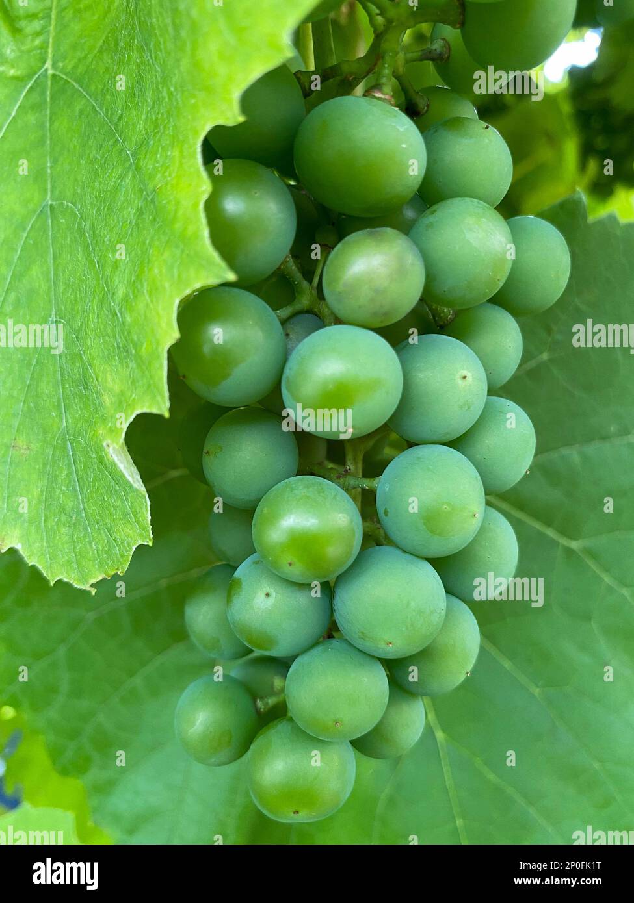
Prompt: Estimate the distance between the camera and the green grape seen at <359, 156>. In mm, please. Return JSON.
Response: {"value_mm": 155}

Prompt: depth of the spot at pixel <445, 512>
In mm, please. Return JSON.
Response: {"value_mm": 159}

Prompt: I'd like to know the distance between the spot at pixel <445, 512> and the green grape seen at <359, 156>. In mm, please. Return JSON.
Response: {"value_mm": 49}

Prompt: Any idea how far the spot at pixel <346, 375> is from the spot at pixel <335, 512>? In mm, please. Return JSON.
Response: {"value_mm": 19}

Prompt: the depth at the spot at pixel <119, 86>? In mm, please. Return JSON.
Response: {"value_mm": 153}

